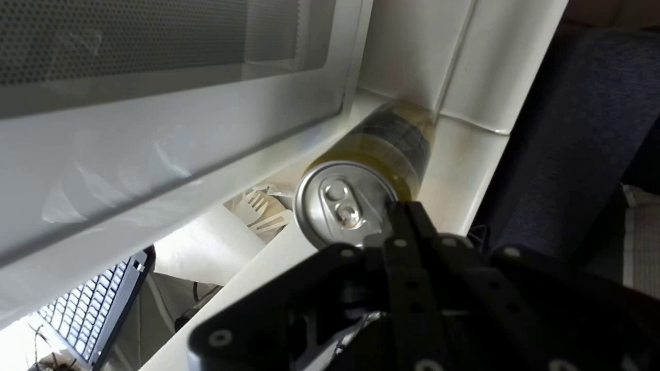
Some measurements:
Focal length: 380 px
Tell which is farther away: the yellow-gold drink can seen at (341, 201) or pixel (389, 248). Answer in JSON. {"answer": "yellow-gold drink can seen at (341, 201)"}
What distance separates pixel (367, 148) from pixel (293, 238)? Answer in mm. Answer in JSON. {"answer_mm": 157}
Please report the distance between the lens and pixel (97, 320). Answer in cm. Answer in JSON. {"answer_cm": 56.8}
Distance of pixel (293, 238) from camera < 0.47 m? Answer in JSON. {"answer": true}
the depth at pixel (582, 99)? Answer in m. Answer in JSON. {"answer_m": 0.498}
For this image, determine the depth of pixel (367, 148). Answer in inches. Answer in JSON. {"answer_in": 6.8}
